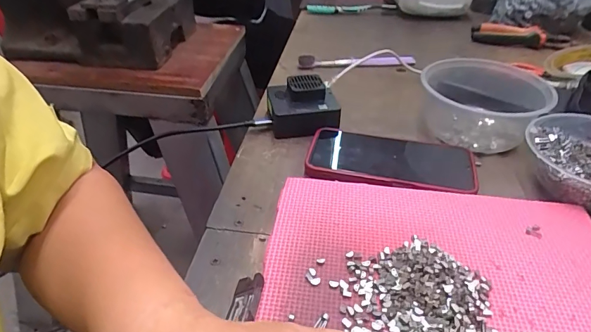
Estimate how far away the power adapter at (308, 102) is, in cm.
48.5
